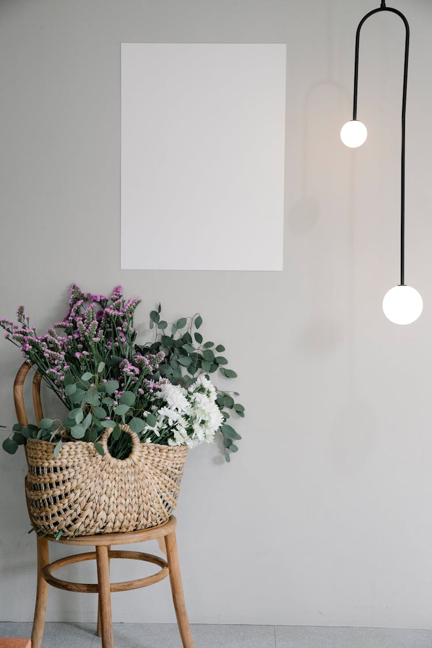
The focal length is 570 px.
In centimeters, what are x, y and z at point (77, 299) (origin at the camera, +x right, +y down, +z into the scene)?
(-49, -8, 200)

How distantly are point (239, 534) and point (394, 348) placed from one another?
33.9 inches

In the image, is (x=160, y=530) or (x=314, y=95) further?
(x=314, y=95)

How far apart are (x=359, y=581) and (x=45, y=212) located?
1.73 meters

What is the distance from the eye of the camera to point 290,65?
2.01 m

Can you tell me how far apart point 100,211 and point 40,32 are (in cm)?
66

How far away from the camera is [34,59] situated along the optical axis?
203cm

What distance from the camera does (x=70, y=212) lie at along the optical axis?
205 centimetres

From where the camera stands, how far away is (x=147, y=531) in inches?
65.0

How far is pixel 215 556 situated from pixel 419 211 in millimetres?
1420

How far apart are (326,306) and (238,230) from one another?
41 cm

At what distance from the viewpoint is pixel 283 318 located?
204cm

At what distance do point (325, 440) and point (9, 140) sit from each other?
1.55 m

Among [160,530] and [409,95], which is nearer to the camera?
[160,530]

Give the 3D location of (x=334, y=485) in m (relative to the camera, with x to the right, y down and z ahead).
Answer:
(0.42, 0.57, 2.03)

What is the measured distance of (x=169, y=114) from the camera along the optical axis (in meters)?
2.02

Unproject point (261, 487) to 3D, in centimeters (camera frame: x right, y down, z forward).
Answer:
(16, 58, 204)

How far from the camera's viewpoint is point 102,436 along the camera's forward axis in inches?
64.3

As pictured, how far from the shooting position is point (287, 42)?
201cm

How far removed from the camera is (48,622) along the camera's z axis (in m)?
2.04
